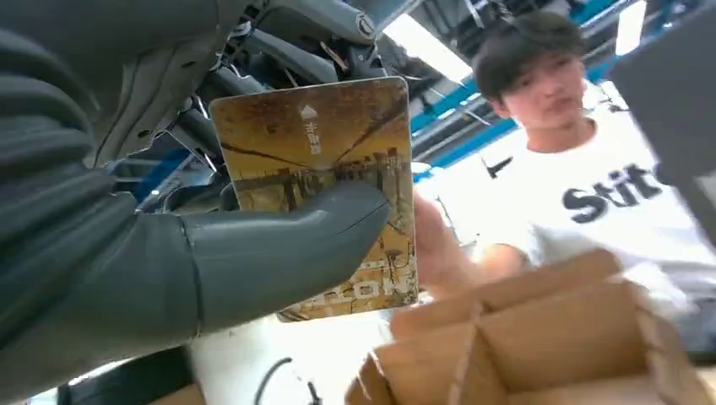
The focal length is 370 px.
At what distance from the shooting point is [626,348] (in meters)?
0.208

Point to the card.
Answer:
[312, 131]

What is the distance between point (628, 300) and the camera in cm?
20.5

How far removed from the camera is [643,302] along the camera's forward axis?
0.189 meters

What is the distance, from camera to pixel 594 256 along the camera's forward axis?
222 mm

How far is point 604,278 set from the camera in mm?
216

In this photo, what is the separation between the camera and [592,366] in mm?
219
